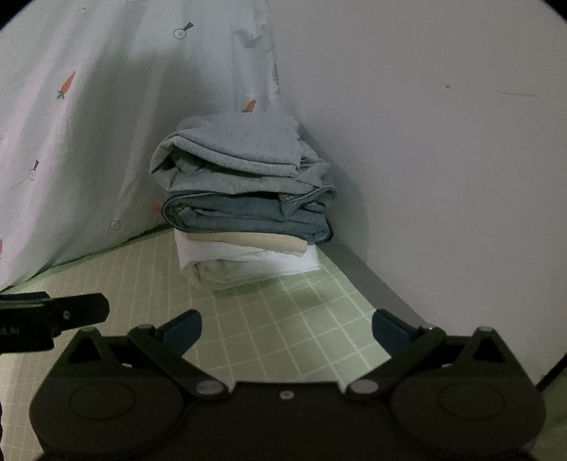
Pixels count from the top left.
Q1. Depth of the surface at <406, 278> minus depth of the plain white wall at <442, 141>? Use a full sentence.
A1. The additional distance from the camera to the surface at <406, 278>, beyond the plain white wall at <442, 141>, is 12.3 cm.

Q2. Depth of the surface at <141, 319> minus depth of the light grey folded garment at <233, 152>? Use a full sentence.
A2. The additional distance from the camera to the surface at <141, 319>, beyond the light grey folded garment at <233, 152>, is 9.3 cm.

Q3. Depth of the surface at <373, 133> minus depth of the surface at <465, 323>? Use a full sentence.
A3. The additional distance from the camera to the surface at <373, 133>, beyond the surface at <465, 323>, is 7.1 cm.

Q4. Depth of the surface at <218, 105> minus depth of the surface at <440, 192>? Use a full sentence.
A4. The additional distance from the camera to the surface at <218, 105>, beyond the surface at <440, 192>, is 23.3 cm.

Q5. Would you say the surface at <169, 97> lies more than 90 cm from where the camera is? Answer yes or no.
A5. no

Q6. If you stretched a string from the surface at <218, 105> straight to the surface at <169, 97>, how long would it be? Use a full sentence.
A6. The direct distance between the surface at <218, 105> and the surface at <169, 97> works out to 10.7 cm.

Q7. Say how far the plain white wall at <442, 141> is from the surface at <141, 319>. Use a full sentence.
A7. The plain white wall at <442, 141> and the surface at <141, 319> are 50.4 cm apart.

